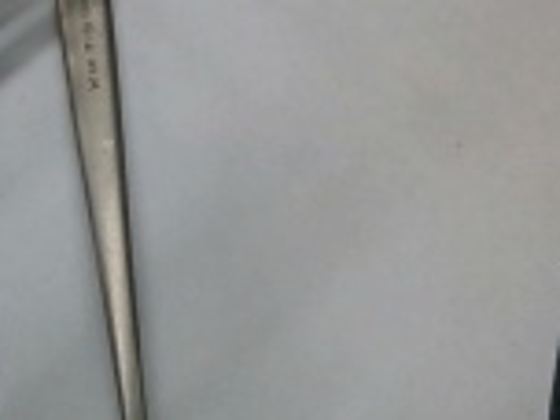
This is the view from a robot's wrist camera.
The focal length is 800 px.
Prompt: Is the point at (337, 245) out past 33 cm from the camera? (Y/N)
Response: N.

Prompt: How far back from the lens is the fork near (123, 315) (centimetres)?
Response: 17.0 cm.

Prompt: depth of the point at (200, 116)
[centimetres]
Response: 19.1 cm.

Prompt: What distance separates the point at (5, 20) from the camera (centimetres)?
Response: 19.1 cm.

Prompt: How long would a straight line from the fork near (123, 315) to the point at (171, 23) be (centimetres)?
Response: 7.5 cm.

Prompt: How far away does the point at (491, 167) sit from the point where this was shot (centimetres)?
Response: 20.1 cm.

